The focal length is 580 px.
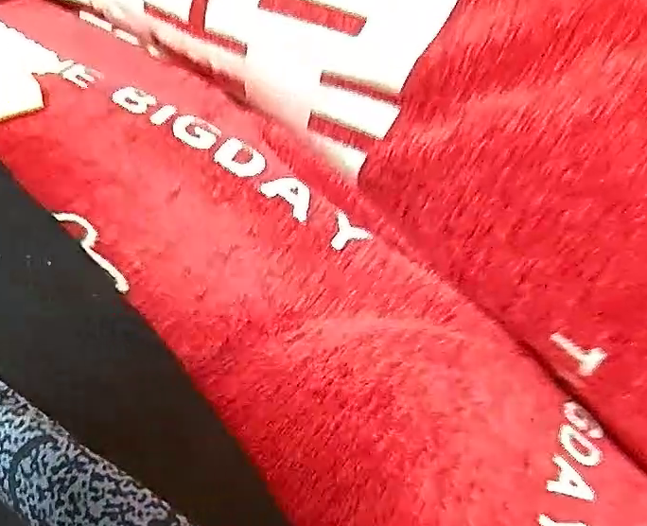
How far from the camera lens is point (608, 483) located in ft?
1.036

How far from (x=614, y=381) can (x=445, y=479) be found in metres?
0.142

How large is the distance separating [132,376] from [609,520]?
11.47 inches

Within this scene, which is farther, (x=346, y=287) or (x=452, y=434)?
(x=346, y=287)

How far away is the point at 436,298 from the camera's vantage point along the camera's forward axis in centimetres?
37.7

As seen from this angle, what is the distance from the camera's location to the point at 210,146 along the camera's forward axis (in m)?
0.375

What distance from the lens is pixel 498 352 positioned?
359mm

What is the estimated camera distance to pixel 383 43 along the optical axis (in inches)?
14.36

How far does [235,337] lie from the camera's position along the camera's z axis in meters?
0.303

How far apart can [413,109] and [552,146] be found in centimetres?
9.3

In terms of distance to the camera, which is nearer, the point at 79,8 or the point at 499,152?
the point at 499,152

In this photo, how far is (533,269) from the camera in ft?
1.119

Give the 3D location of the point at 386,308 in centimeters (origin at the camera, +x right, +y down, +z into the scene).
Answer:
(3.9, 2.8, 36.3)

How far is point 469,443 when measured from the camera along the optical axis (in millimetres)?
288

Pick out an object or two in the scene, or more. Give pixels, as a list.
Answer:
- patterned band (86, 490)

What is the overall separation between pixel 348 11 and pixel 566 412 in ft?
0.967

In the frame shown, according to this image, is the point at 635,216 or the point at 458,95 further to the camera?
the point at 458,95

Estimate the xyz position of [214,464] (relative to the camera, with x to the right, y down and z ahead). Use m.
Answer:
(-0.025, 0.046, 0.126)
